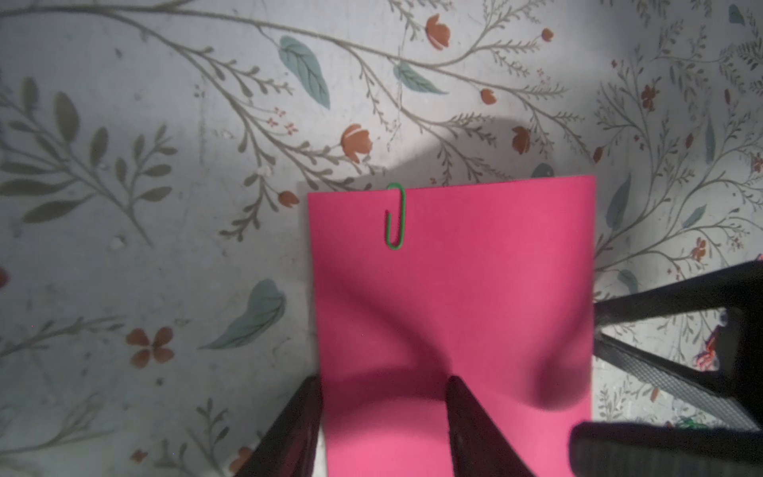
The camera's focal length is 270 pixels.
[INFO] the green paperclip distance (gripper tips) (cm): 6.9
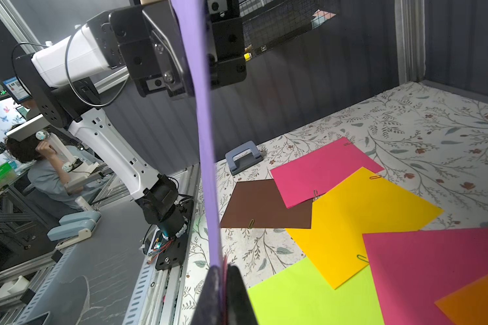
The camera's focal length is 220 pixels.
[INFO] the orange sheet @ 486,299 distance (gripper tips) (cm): 34.1
